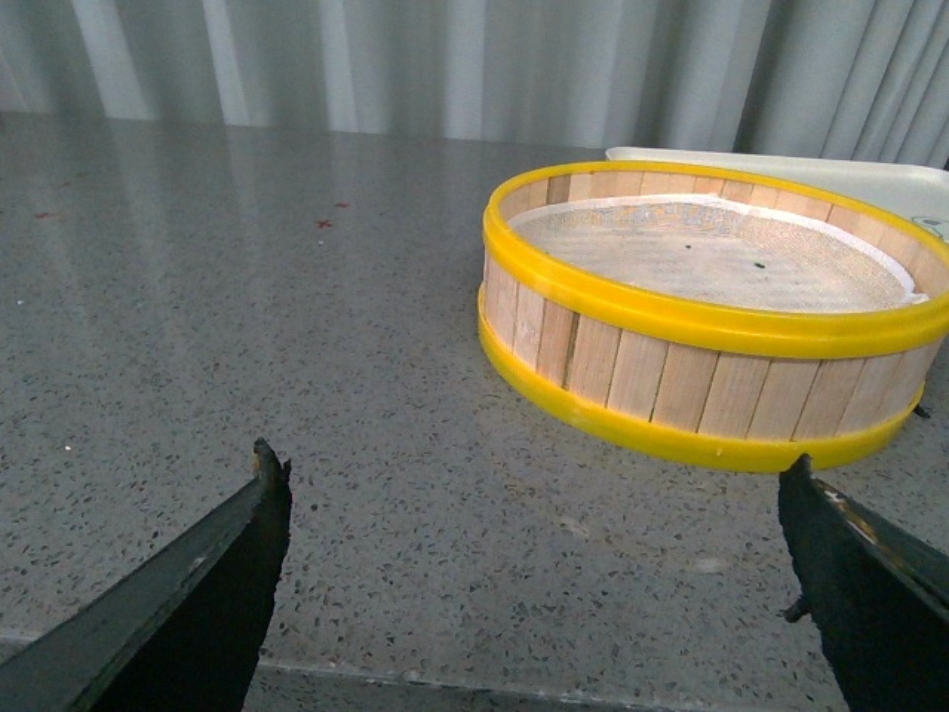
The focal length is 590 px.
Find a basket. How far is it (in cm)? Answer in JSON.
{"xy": [693, 377], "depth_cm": 21.1}
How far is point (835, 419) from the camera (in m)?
0.22
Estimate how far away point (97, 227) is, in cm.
42.7
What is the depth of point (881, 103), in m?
0.68
